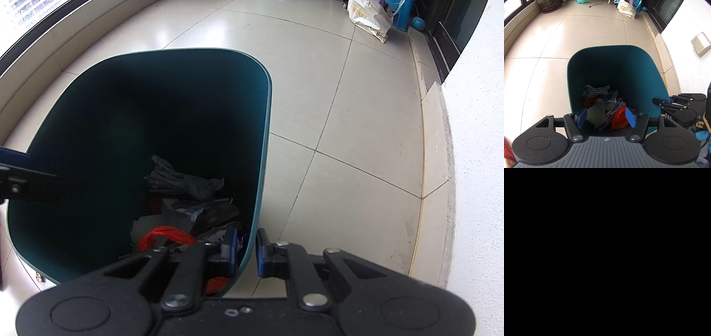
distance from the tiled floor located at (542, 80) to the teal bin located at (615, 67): 16.1 in.
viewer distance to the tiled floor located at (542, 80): 18.0 in.
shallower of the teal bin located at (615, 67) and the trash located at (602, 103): The teal bin.
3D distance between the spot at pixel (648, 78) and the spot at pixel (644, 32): 30.1 in.
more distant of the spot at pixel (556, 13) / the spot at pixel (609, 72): The spot at pixel (556, 13).
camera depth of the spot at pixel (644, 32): 31.5 in.
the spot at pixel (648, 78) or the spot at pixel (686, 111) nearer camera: The spot at pixel (686, 111).
